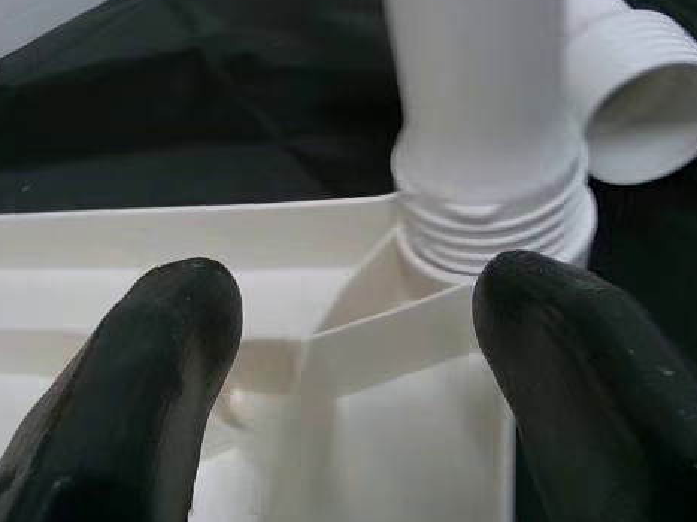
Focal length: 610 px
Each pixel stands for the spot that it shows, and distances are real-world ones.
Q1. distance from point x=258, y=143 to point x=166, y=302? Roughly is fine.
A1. 20 centimetres

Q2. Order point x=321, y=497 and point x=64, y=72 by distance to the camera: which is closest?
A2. Point x=321, y=497

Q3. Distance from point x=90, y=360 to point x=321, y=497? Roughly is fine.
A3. 11 centimetres

